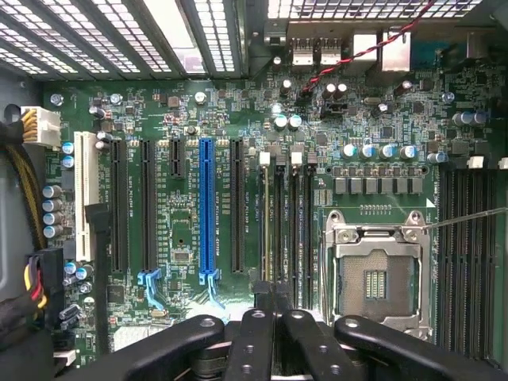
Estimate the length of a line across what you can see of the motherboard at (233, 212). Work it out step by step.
Physical size ≈ 27.2 cm
Opposite edges: (49, 224), (442, 200)
Size in pixels = √((442 − 49)² + (224 − 200)²) = 394 px
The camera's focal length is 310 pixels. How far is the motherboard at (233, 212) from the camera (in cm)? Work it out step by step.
Depth = focal length × physical size ÷ size in pixels = 310 × 27.2 ÷ 394 = 21.4 cm
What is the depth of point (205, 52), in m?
0.18
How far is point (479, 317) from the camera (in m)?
0.22
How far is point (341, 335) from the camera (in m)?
0.10
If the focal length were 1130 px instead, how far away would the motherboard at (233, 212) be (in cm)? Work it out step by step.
Depth = focal length × physical size ÷ size in pixels = 1130 × 27.2 ÷ 394 = 78.0 cm
